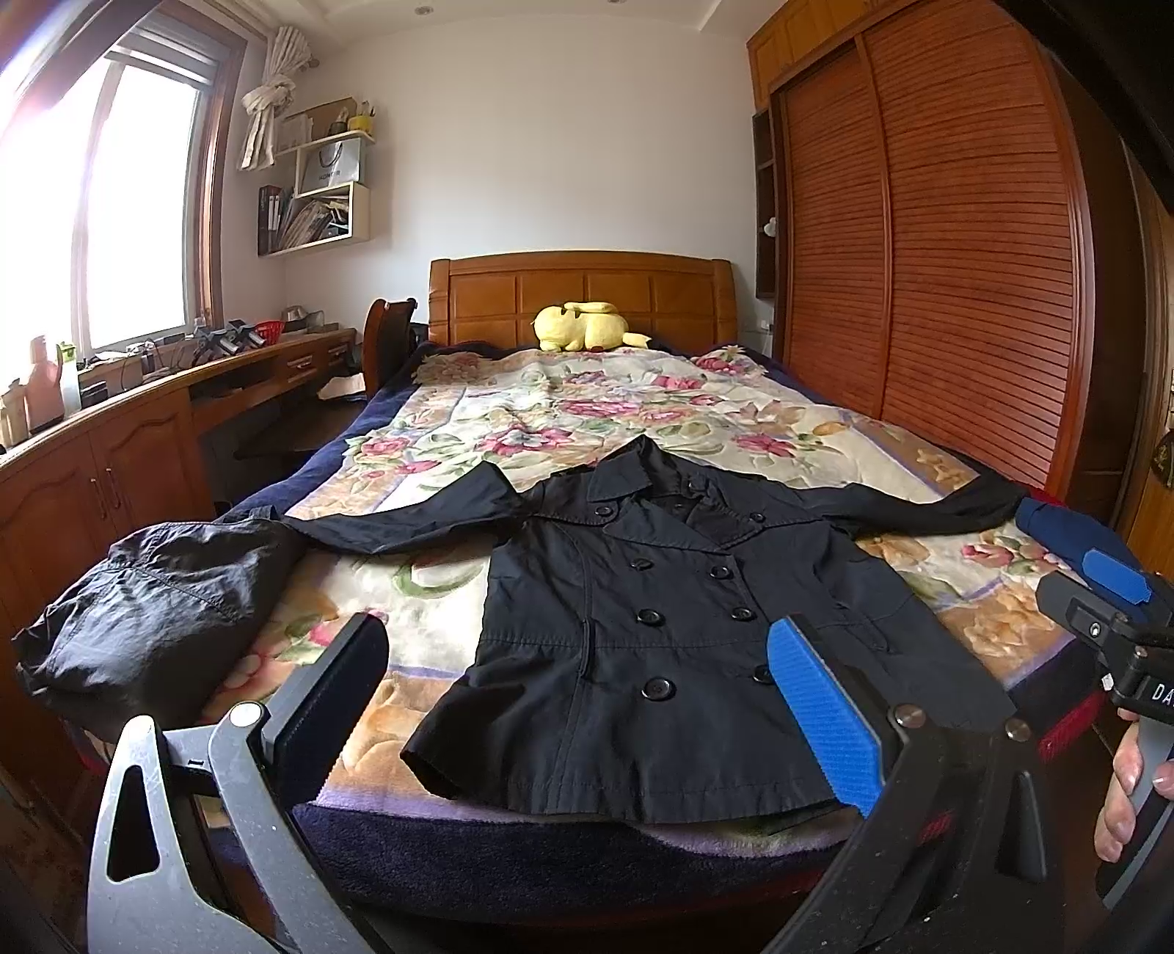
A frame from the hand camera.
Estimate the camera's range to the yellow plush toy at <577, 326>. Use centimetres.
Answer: It's about 174.2 cm away.
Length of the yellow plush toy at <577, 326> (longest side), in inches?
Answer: Estimated 14.9 in.
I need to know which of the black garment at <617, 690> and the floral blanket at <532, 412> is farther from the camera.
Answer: The floral blanket lies farther out.
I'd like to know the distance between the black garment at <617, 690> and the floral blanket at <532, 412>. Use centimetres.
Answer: My estimate is 92.8 cm.
